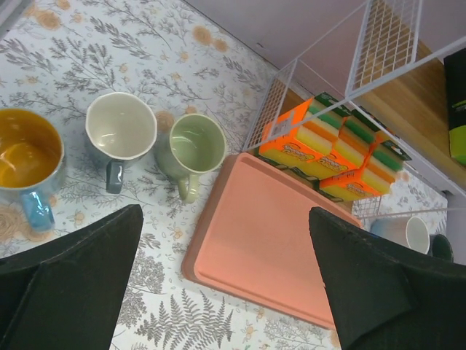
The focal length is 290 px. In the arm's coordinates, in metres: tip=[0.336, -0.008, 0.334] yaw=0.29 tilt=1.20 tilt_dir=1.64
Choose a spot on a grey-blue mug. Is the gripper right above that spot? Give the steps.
Grey-blue mug: pixel (31, 144)
Going straight down, the gripper lands at: (119, 237)
Offset right in the picture ≈ -0.125 m
Offset up in the picture ≈ 0.116 m
Picture right, in the arm's axes = (cos(yaw), sin(yaw)) = (cos(0.29), sin(0.29)) = (0.958, 0.286)
Picture up, in the arm's axes = (-sin(yaw), cos(yaw)) = (-0.286, 0.958)
Move = offset right × picture right + offset up × picture up = -0.125 × (0.958, 0.286) + 0.116 × (-0.286, 0.958) = (-0.153, 0.075) m
New position = tip + move = (0.336, -0.008) + (-0.153, 0.075) = (0.183, 0.067) m
Length of the move = √((-0.153)² + 0.075²) = 0.170 m
Lined up (within 0.02 m)? 0.170 ≥ 0.02, so no
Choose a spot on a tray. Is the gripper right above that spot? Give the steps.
Tray: pixel (250, 251)
Going straight down, the gripper lands at: (119, 237)
Offset right in the picture ≈ 0.213 m
Offset up in the picture ≈ -0.017 m
Picture right, in the arm's axes = (cos(yaw), sin(yaw)) = (cos(0.29), sin(0.29)) = (0.958, 0.286)
Picture up, in the arm's axes = (-sin(yaw), cos(yaw)) = (-0.286, 0.958)
Move = offset right × picture right + offset up × picture up = 0.213 × (0.958, 0.286) + (-0.017) × (-0.286, 0.958) = (0.209, 0.045) m
New position = tip + move = (0.336, -0.008) + (0.209, 0.045) = (0.545, 0.037) m
Length of the move = √(0.209² + 0.045²) = 0.214 m
Lined up (within 0.02 m)? 0.214 ≥ 0.02, so no
